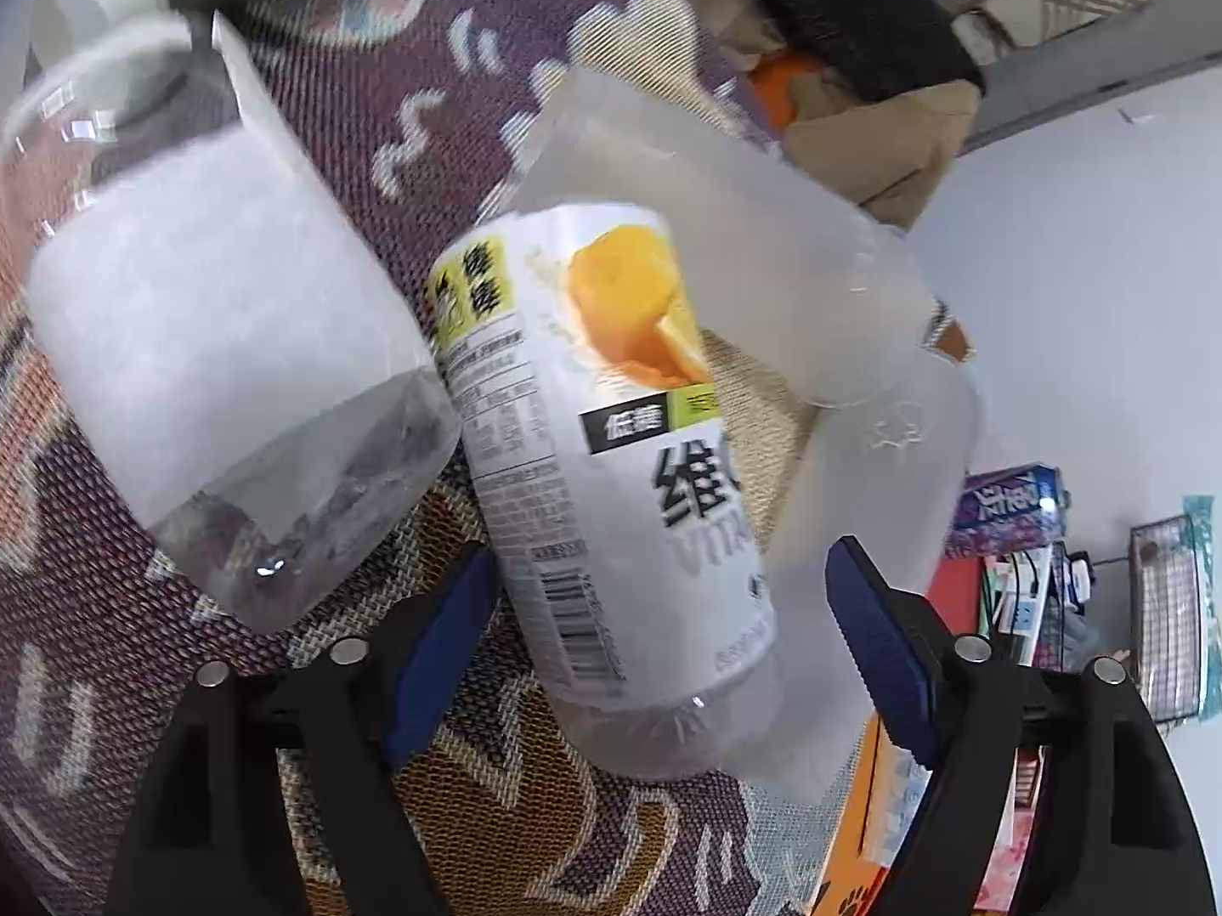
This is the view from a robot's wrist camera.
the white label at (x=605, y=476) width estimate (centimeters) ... 5.4
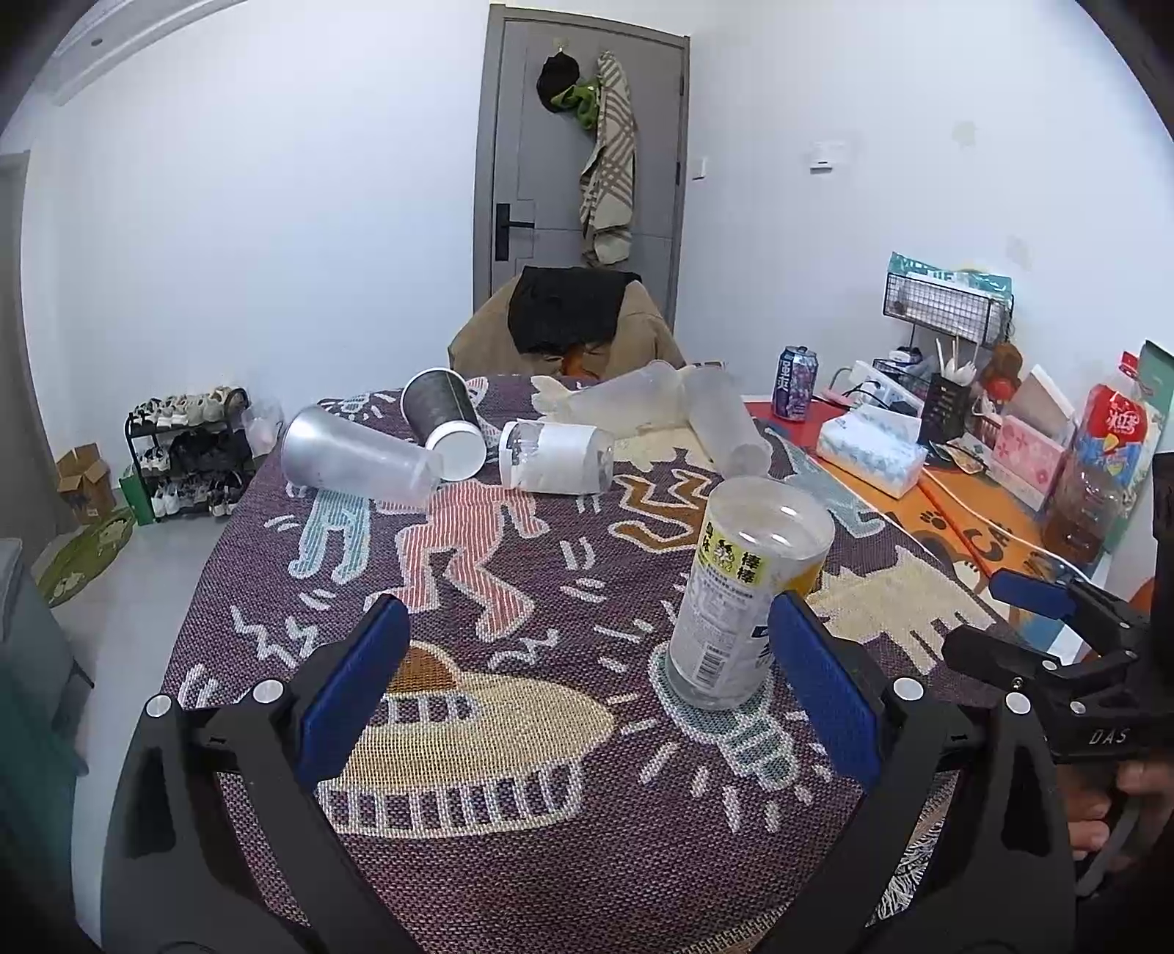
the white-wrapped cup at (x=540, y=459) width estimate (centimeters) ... 6.6
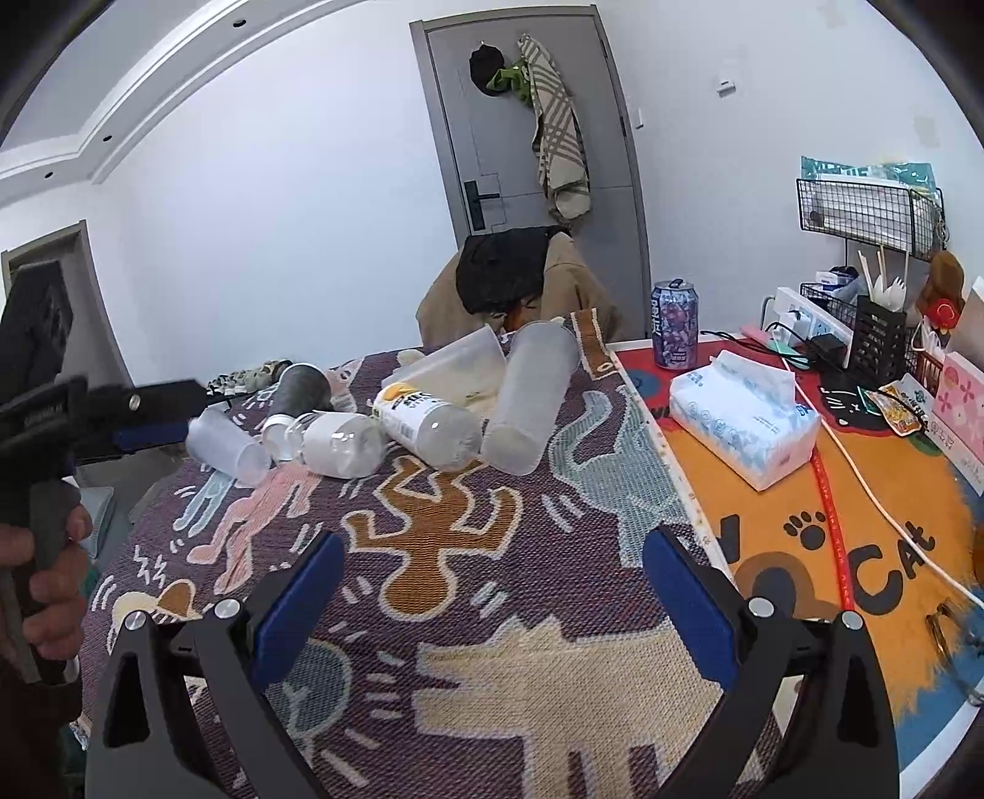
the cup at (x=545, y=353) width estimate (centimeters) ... 6.1
